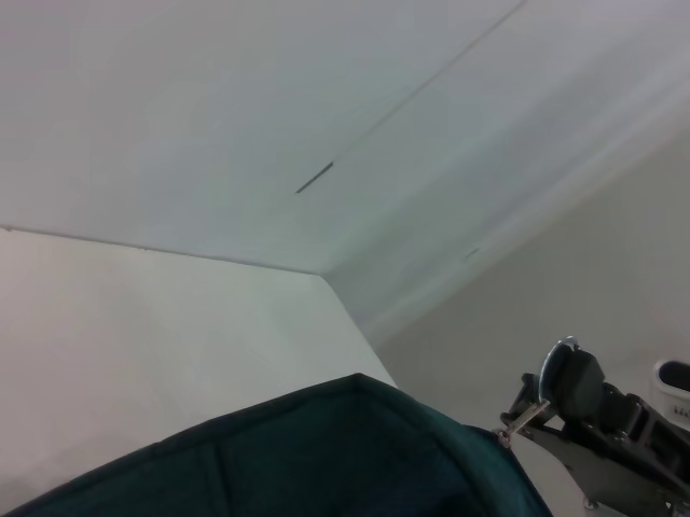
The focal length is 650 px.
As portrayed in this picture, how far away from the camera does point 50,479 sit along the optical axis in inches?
12.76

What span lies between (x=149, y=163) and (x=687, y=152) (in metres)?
1.286

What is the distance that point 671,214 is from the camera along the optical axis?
54.80 inches

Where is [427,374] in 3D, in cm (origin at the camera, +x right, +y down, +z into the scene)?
(20.4, 25.8, 150.4)

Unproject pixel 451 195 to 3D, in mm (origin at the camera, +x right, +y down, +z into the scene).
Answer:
(143, -84, 829)

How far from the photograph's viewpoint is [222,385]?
51.0 cm

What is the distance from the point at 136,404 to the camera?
412mm

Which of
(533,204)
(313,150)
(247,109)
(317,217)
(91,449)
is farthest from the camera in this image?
(533,204)

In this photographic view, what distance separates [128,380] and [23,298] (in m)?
0.081

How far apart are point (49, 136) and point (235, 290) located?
0.985 ft

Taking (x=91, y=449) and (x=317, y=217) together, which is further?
(x=317, y=217)

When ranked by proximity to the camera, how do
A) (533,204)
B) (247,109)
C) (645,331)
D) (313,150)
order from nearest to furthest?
1. (247,109)
2. (313,150)
3. (533,204)
4. (645,331)

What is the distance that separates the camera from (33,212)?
1.365 feet

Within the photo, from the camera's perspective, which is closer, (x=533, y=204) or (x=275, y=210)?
(x=275, y=210)

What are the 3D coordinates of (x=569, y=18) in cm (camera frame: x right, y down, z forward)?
(19.7, -20.7, 56.3)

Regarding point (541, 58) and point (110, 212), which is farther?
point (541, 58)

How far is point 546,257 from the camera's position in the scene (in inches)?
56.90

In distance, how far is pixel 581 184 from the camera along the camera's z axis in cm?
124.4

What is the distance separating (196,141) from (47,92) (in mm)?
116

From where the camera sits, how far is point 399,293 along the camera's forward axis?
1170mm

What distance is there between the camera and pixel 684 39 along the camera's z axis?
790mm

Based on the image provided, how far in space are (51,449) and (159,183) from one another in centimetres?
19.5

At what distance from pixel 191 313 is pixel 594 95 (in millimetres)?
548
